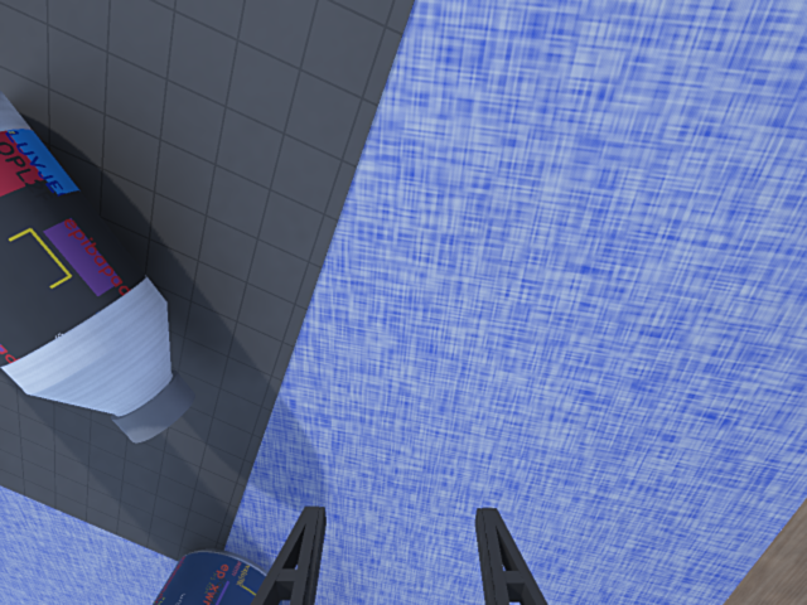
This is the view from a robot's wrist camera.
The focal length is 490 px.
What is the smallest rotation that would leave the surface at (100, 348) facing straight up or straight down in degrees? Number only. 51
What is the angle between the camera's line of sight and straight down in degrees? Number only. 32
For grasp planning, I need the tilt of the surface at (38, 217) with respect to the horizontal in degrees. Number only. 76
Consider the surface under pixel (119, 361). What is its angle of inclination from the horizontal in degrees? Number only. 62
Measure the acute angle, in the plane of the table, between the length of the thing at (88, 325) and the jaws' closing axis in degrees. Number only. 62
